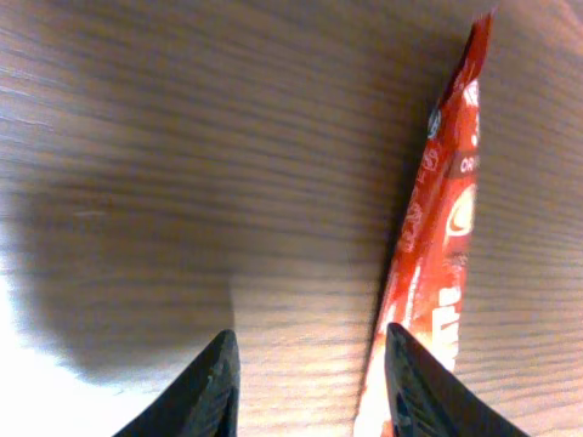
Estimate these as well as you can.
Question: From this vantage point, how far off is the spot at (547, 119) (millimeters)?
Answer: About 141 mm.

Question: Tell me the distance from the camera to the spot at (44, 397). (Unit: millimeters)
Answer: The depth is 88 mm.

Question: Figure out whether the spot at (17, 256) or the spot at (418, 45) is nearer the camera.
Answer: Closer: the spot at (17, 256)

